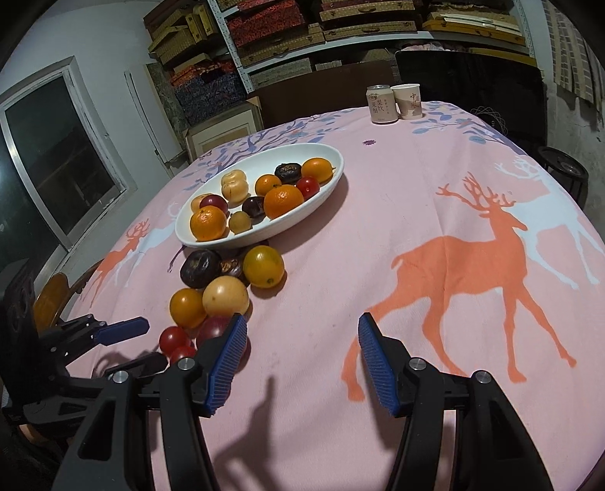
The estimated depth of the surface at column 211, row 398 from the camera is 61 millimetres.
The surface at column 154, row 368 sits 136 millimetres from the camera.
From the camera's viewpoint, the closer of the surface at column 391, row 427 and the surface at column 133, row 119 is the surface at column 391, row 427.
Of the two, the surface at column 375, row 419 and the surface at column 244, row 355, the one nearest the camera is the surface at column 375, row 419.
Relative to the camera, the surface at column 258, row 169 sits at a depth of 414 millimetres.
